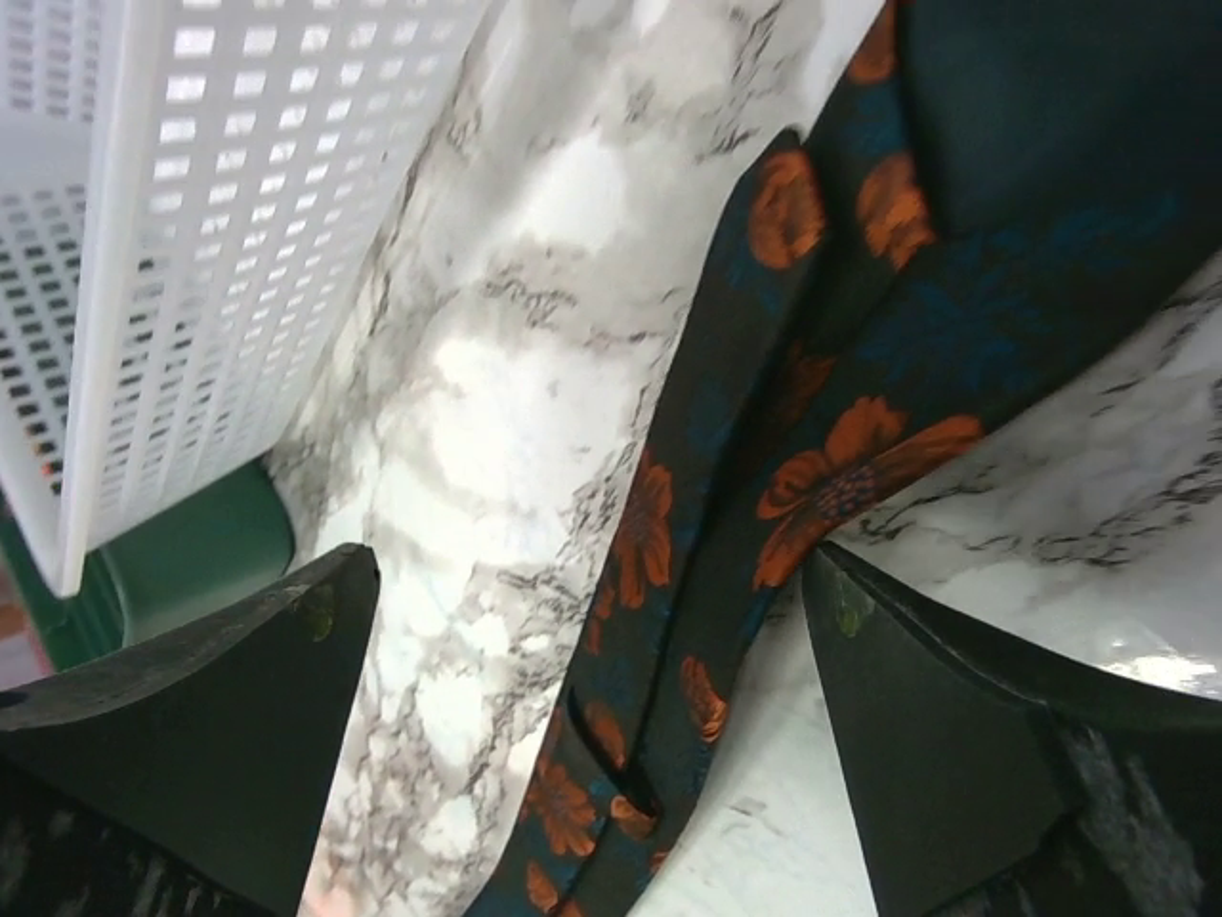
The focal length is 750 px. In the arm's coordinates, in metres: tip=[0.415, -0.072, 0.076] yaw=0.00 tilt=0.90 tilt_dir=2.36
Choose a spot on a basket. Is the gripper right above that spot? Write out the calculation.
Basket: at (210, 153)
Spot straight below the gripper: (723, 500)
Gap right in the image ~ -0.086 m
Gap up in the image ~ 0.081 m
Image right, in the arm's axes = (cos(yaw), sin(yaw)) = (cos(0.00), sin(0.00)) = (1.000, 0.000)
Image up, in the arm's axes = (-sin(yaw), cos(yaw)) = (0.000, 1.000)
Move = gap right * image right + gap up * image up = -0.086 * (1.000, 0.000) + 0.081 * (0.000, 1.000) = (-0.086, 0.081) m
Goal = tip + move = (0.415, -0.072) + (-0.086, 0.081) = (0.329, 0.009) m
Distance to move = sqrt((-0.086)**2 + 0.081**2) = 0.118 m
Lined up (within 0.02 m)? 0.118 >= 0.02, so no
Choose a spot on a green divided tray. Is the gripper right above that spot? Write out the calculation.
Green divided tray: at (218, 545)
Spot straight below the gripper: (723, 500)
Gap right in the image ~ -0.268 m
Gap up in the image ~ -0.075 m
Image right, in the arm's axes = (cos(yaw), sin(yaw)) = (cos(0.00), sin(0.00)) = (1.000, 0.000)
Image up, in the arm's axes = (-sin(yaw), cos(yaw)) = (0.000, 1.000)
Move = gap right * image right + gap up * image up = -0.268 * (1.000, 0.000) + (-0.075) * (0.000, 1.000) = (-0.268, -0.075) m
Goal = tip + move = (0.415, -0.072) + (-0.268, -0.075) = (0.147, -0.147) m
Distance to move = sqrt((-0.268)**2 + (-0.075)**2) = 0.278 m
Lined up (within 0.02 m)? 0.278 >= 0.02, so no
